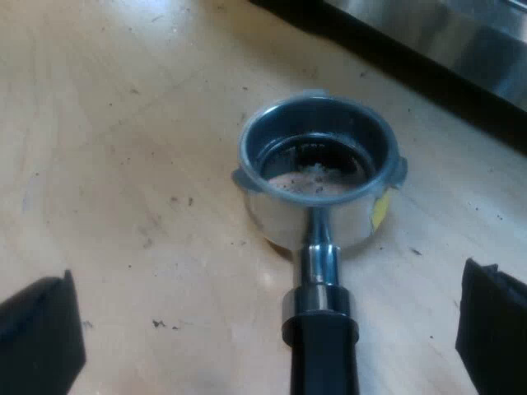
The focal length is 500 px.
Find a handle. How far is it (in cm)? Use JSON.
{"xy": [323, 337], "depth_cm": 15.9}
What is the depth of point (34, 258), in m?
0.205
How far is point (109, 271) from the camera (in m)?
0.201
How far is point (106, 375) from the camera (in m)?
0.177
